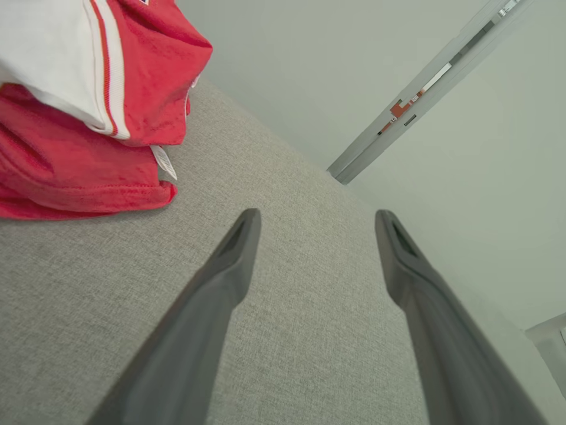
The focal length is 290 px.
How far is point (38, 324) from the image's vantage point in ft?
0.506

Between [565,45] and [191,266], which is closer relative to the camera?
[191,266]

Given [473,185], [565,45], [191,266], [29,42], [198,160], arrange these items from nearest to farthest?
1. [29,42]
2. [191,266]
3. [198,160]
4. [565,45]
5. [473,185]

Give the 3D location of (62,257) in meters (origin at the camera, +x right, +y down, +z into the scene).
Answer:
(-0.127, 0.026, 0.177)

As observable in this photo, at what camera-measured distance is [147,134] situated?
192 mm

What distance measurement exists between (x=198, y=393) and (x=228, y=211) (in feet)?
0.708

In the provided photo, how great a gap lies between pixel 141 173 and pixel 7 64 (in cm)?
8.6

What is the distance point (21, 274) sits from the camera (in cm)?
16.1

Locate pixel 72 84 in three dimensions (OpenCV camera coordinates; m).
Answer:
(-0.110, -0.067, 0.155)

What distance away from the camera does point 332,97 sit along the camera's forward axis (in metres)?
0.678

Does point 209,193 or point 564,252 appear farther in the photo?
point 564,252

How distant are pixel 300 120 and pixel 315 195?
403 millimetres

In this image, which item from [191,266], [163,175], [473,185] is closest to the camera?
[191,266]

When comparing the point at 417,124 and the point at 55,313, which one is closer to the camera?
the point at 55,313

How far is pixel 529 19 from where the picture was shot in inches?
20.16

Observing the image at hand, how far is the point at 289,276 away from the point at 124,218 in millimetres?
140

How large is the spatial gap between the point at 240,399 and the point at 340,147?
2.168 ft

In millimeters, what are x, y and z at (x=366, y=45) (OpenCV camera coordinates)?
(184, -368, 601)

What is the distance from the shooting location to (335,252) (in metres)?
0.326

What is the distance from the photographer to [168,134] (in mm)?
206

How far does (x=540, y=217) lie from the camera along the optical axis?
753 millimetres

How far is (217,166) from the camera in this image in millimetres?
302
